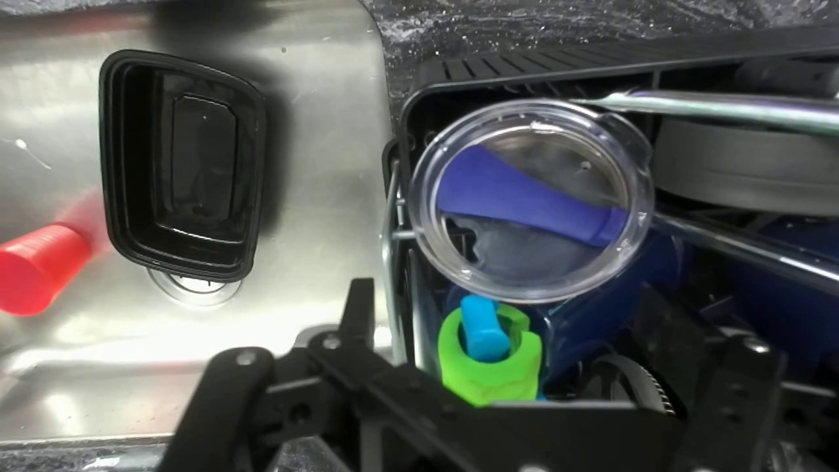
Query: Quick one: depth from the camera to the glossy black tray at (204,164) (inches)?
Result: 20.3 inches.
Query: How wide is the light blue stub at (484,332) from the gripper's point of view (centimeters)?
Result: 1.4 centimeters.
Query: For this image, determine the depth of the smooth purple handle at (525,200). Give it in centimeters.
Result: 18.3 centimeters.
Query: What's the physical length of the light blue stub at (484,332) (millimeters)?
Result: 23 millimeters.
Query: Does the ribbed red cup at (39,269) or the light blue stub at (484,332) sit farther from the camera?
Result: The ribbed red cup.
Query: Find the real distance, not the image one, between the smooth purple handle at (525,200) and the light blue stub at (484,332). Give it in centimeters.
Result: 5.4 centimeters.
